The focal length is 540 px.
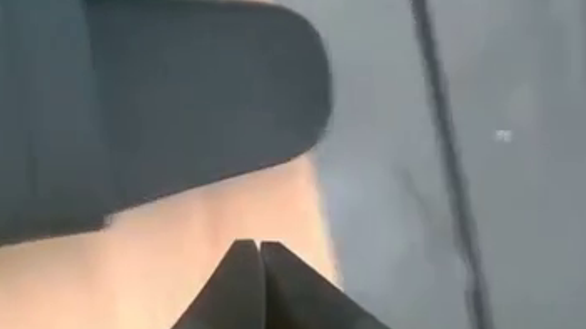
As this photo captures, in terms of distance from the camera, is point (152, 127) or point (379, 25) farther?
point (379, 25)

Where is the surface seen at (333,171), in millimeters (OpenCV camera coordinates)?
(102, 19, 1512)

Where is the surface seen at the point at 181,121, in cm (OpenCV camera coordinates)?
(-4.2, -1.6, 20.1)

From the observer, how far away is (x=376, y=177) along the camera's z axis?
1.597 meters

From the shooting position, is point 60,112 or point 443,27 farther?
point 443,27

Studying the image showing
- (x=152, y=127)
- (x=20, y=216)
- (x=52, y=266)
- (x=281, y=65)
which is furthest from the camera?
(x=52, y=266)

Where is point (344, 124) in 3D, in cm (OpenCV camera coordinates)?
(13.5, -10.8, 154.4)

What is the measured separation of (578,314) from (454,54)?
41.37 inches

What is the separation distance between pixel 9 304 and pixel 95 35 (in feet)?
0.736

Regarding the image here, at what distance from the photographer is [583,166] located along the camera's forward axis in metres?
2.151

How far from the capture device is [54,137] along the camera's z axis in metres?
0.154

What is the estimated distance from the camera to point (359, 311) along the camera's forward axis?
0.262 feet

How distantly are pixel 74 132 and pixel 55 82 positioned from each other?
16mm

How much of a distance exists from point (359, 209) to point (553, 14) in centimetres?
111.8

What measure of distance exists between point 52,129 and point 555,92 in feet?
7.125

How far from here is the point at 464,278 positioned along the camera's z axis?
5.812 ft

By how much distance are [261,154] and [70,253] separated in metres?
0.196

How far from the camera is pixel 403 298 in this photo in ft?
5.335

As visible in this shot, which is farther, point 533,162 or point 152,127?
point 533,162

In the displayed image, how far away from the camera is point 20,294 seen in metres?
0.328

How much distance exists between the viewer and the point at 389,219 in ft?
5.300

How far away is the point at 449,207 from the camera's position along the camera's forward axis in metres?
1.754

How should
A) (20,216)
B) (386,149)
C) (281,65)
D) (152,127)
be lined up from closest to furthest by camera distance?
(20,216) < (152,127) < (281,65) < (386,149)
